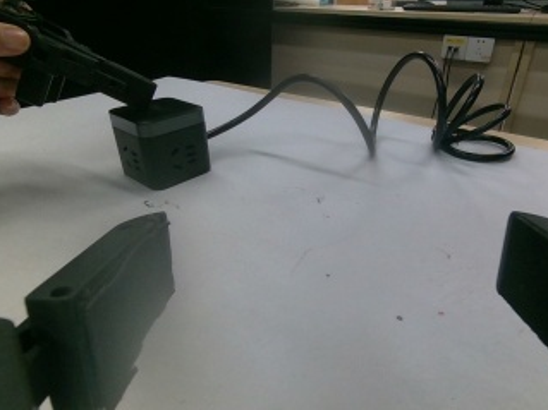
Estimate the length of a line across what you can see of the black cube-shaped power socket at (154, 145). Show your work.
Actual span: about 7.2 cm
Opposite edges: (119, 153), (205, 134)
Span in pixels = sqrt((205 - 119)^2 + (153 - 134)^2) = 88 px
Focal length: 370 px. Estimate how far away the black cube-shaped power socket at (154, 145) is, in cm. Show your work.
Depth = focal length * actual span / span in pixels = 370 * 7.2 / 88 = 30.3 cm
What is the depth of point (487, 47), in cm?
129.2
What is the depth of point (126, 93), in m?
0.284
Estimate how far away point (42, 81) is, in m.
0.270
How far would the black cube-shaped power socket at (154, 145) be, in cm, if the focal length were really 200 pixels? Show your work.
Depth = focal length * actual span / span in pixels = 200 * 7.2 / 88 = 16.4 cm
